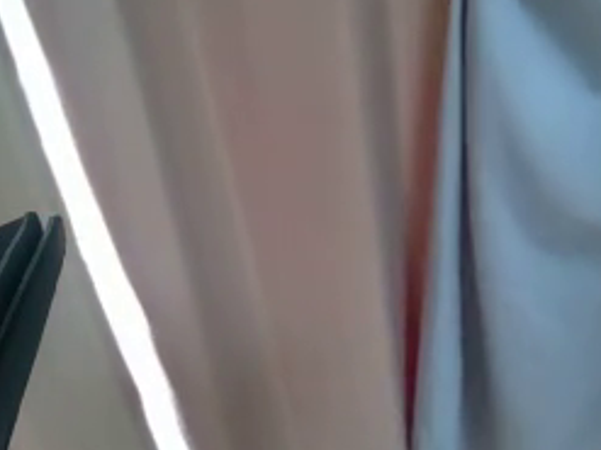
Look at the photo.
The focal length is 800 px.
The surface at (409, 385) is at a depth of 78.8cm.
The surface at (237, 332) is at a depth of 67.3cm.
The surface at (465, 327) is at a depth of 73.9cm.
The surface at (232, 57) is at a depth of 55.8cm.
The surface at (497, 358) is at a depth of 72.3cm.
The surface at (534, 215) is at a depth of 62.9cm.
